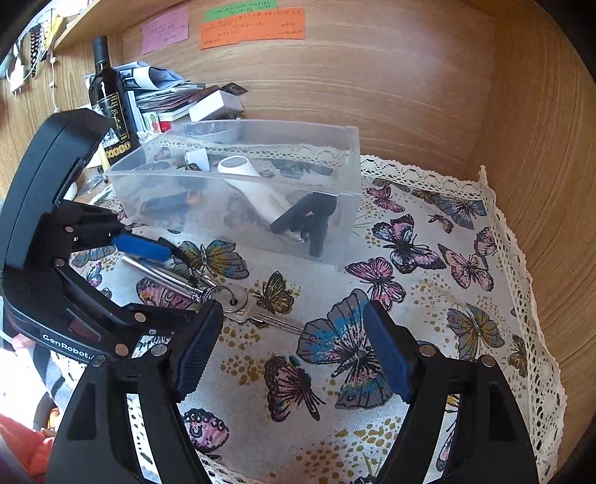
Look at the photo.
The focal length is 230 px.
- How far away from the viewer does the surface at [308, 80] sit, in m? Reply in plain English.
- Measured from the camera, the surface at [308, 80] is 0.311 m away.
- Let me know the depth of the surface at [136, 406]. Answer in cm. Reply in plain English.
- Seen from the camera, the surface at [136, 406] lies at a depth of 9.8 cm.
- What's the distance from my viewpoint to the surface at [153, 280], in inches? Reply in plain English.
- In camera coordinates, the surface at [153, 280] has a depth of 6.9 in.
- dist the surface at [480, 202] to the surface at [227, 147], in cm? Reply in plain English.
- The distance of the surface at [480, 202] from the surface at [227, 147] is about 39.2 cm.
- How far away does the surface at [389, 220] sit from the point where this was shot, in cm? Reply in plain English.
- In this image, the depth of the surface at [389, 220] is roughly 23.5 cm.
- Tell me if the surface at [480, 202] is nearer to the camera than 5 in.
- No.
